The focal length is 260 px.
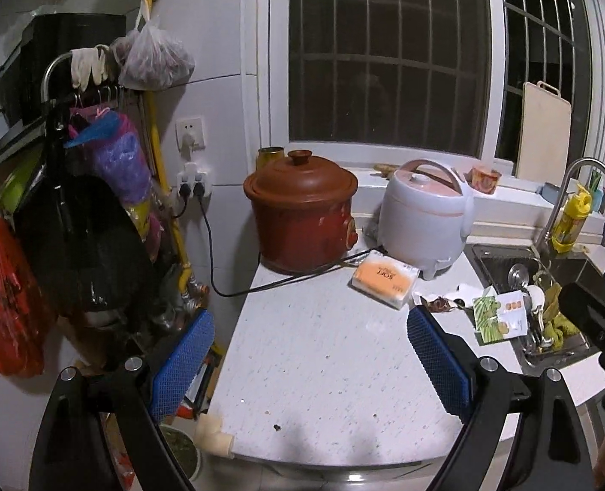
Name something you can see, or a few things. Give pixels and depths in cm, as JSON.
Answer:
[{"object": "green-printed packet", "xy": [499, 313], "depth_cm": 39.2}]

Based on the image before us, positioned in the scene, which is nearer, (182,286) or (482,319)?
(482,319)

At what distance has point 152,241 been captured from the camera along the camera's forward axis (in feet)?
1.857

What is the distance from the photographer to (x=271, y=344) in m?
0.419

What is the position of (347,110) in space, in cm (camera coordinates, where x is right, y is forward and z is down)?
(12.6, 67.9, -38.6)

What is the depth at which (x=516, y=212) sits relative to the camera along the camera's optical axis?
625 millimetres

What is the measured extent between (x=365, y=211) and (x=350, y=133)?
0.785 feet

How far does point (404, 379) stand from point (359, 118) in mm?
667

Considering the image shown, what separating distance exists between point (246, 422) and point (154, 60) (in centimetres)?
71.0

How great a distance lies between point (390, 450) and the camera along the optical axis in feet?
0.838

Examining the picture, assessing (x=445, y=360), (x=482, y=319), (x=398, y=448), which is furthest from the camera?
(x=482, y=319)

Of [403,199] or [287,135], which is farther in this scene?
[287,135]

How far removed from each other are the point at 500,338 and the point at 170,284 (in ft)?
2.936

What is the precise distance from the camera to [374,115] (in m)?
0.675

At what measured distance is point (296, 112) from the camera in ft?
2.277

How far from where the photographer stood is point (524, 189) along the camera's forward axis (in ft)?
2.248

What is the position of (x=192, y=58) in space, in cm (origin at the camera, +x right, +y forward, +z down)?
(-28.0, 49.6, -46.3)

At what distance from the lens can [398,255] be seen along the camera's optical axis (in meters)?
0.531
